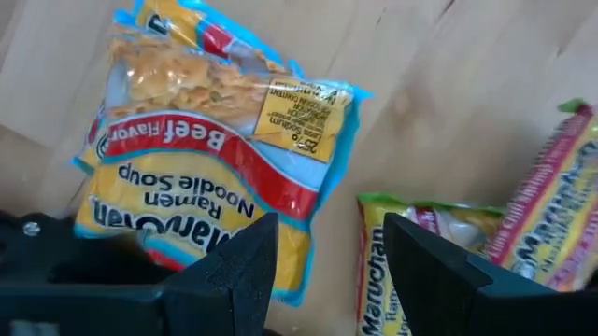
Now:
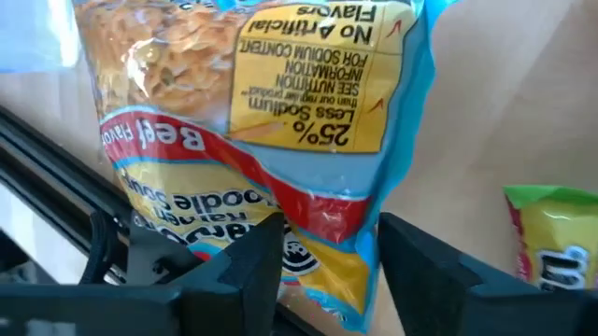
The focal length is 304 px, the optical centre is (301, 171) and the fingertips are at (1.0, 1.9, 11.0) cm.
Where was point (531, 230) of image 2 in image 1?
[368, 216]
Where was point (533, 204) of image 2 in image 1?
[370, 202]
